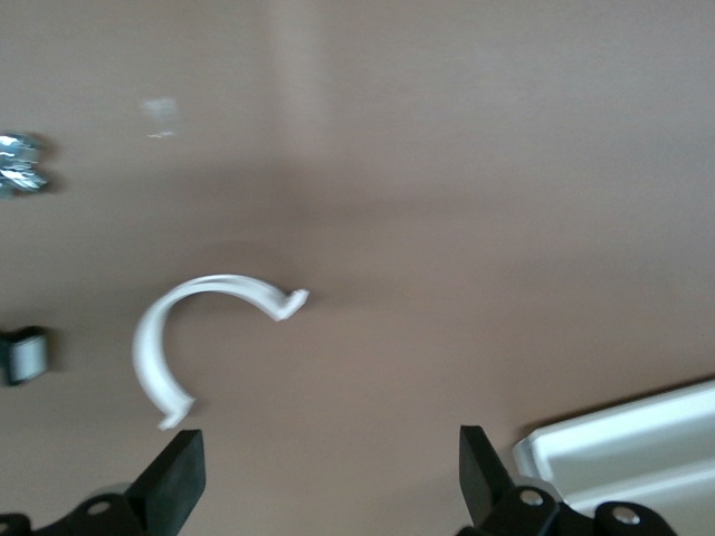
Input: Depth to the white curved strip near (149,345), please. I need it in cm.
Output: approximately 41.6 cm
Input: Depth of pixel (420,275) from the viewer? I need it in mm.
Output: approximately 403 mm
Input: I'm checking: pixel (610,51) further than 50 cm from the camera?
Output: nope
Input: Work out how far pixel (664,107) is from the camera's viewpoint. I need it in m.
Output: approximately 0.354 m
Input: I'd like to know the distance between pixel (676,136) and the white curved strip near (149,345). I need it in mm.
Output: approximately 508 mm
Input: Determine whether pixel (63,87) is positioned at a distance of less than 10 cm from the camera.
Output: nope
